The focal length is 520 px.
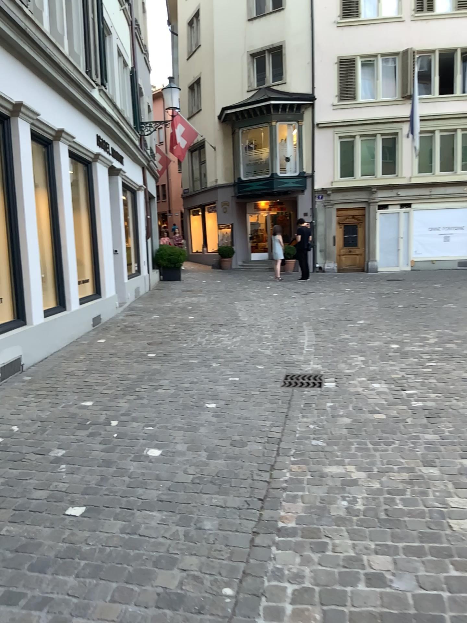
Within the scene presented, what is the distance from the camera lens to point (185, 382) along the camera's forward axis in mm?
4672

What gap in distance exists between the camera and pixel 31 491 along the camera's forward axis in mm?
2707

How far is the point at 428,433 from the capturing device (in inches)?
130

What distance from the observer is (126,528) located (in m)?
2.35

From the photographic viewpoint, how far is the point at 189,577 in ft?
6.66

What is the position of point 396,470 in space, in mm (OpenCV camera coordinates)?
(903, 908, 2854)

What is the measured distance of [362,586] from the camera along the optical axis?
193cm

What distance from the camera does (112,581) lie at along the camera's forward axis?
2.00 m

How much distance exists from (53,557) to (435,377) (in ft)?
11.2

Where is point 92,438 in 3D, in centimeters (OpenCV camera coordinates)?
(-92, 87, 339)

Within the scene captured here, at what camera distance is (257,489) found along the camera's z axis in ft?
8.92

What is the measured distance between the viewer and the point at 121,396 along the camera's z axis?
4.26m

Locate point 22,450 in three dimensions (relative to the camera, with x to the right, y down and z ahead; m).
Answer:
(-1.31, 0.90, 3.22)

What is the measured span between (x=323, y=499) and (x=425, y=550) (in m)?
0.58

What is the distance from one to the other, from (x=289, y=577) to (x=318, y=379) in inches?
107

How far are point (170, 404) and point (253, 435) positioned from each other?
892mm

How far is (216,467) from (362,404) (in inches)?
58.6
